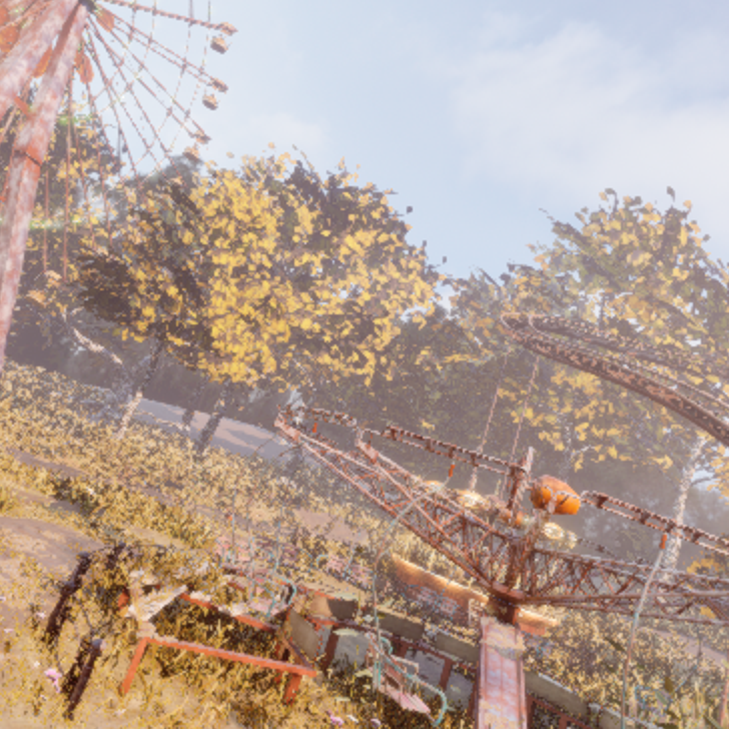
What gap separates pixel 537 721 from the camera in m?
16.7

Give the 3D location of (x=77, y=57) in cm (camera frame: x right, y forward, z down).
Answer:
(-2156, 4426, -2313)

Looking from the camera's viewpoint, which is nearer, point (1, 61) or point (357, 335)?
point (1, 61)

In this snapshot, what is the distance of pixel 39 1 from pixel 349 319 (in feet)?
115

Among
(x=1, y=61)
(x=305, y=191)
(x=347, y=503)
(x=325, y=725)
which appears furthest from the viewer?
(x=347, y=503)

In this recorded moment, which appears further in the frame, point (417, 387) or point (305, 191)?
point (417, 387)

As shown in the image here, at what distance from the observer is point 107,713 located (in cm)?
766

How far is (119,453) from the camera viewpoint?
35249 mm

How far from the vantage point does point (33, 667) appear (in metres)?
7.80

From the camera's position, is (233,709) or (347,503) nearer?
(233,709)

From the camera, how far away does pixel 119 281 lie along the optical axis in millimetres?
37276

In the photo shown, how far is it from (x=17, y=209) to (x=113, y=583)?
35.0 meters

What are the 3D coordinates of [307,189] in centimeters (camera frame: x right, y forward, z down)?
(-534, 5764, -1659)

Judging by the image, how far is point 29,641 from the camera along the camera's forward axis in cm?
814

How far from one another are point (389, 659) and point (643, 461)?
65.9 m

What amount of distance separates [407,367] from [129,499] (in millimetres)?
56902

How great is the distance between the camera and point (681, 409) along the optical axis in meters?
29.2

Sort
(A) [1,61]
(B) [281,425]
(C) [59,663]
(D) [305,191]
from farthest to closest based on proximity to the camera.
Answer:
1. (D) [305,191]
2. (A) [1,61]
3. (B) [281,425]
4. (C) [59,663]

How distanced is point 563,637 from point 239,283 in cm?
2933

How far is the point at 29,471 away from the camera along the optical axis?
21.9 metres

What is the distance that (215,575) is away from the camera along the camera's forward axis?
505 inches

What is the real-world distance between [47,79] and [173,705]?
42263mm

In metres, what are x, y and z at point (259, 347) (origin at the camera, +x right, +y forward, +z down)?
(-7.06, 42.81, -1.45)
